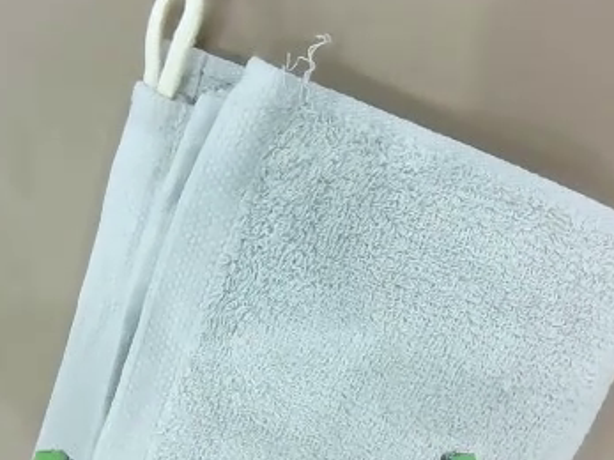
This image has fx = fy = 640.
**Question:** how about the spot at (260, 278), is it farther than 0.37 m from the camera
Write 1 for yes and 0 for no.
**Answer:** 0

**Question:** How far away from the viewer does the spot at (418, 253) sit (meters)? Leave out the unit.
**Answer:** 0.206

**Question:** Tell me the distance between the camera and the spot at (381, 262). (Unit: meters) Leave out the unit.
**Answer:** 0.207

**Question:** dist the spot at (376, 269) to the spot at (418, 253) (meters)? Leave out the unit.
**Answer:** 0.015

